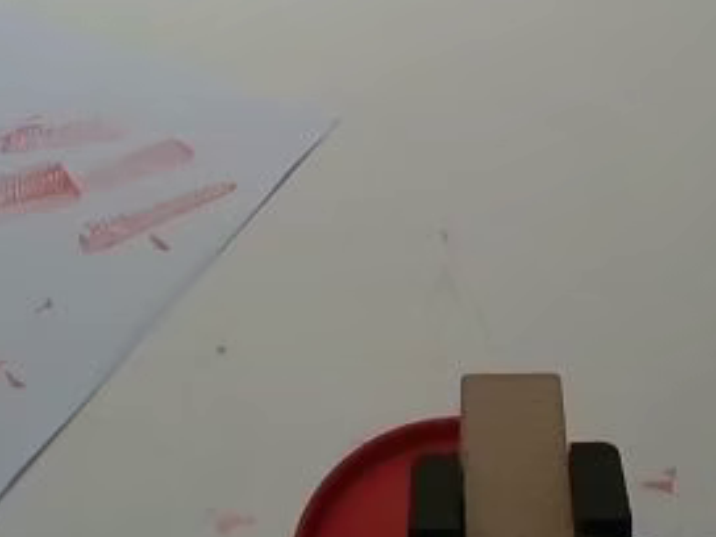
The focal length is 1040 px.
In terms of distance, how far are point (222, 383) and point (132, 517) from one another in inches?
1.57

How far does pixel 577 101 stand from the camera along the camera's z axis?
32.1cm

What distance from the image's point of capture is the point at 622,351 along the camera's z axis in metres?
0.265

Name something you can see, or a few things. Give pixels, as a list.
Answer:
- red disc (351, 498)

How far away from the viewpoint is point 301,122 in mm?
320

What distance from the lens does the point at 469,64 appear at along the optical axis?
0.333m

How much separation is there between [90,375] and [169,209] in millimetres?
57

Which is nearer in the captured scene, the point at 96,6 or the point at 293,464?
the point at 293,464

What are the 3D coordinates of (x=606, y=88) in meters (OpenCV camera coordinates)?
(0.080, -0.058, 0.324)

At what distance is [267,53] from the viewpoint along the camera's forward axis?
1.116ft

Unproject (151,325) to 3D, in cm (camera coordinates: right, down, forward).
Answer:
(-5.2, 1.4, 27.6)

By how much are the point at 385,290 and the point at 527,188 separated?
5.5cm

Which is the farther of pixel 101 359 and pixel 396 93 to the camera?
pixel 396 93

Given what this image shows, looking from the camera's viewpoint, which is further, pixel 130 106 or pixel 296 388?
pixel 130 106

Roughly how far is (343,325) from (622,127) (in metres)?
0.111

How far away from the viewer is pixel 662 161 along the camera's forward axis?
304 mm

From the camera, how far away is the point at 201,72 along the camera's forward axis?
13.20 inches

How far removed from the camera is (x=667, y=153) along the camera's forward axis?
0.306m
